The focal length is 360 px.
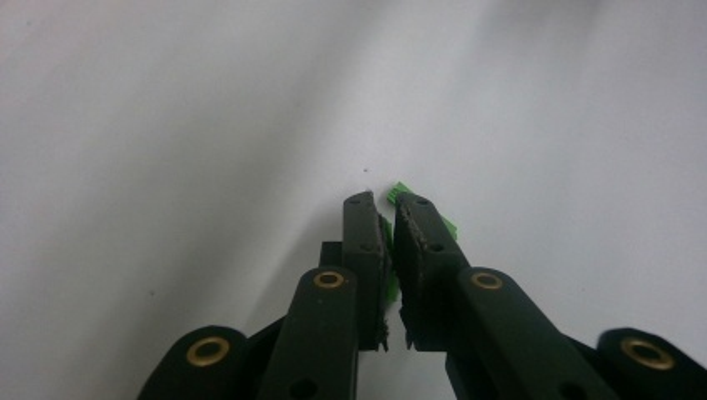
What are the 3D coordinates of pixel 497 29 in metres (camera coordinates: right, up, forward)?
(0.061, 0.073, 0.153)

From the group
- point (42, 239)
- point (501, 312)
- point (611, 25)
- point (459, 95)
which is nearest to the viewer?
point (501, 312)

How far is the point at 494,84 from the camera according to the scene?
0.471ft

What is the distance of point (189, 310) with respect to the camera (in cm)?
10.3

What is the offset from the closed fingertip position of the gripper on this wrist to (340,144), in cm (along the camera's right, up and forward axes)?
(-1.4, 2.7, 1.3)

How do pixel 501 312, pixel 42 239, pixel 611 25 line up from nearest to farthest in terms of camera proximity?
pixel 501 312, pixel 42 239, pixel 611 25

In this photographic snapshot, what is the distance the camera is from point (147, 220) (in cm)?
11.0

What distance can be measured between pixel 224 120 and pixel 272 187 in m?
0.030

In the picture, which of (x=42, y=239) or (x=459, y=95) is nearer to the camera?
(x=42, y=239)

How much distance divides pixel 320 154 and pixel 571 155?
95mm

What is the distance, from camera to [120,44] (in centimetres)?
12.8

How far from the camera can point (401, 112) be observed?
0.439 feet

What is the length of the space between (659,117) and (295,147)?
0.149 meters

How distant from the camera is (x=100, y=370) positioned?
0.315 ft

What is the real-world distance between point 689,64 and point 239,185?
20.0 centimetres

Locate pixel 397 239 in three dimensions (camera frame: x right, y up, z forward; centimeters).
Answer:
(1.1, -1.0, 9.3)

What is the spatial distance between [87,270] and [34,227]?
0.021 metres

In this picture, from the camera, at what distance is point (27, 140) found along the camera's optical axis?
0.370ft

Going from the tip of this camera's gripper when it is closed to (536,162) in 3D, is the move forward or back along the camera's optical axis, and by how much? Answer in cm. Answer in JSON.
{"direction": "forward", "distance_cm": 2.1}

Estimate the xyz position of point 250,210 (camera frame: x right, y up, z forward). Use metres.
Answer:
(-0.033, -0.003, 0.115)

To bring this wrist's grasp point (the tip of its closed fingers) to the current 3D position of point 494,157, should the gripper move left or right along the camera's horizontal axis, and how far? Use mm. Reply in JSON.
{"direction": "right", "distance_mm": 42}

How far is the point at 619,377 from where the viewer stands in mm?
53

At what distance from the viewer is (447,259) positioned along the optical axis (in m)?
0.074

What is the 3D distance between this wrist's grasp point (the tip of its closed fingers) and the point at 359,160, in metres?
0.025

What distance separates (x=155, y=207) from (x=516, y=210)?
0.119 meters

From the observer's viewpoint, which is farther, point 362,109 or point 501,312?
point 362,109

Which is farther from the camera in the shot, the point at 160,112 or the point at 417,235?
the point at 160,112
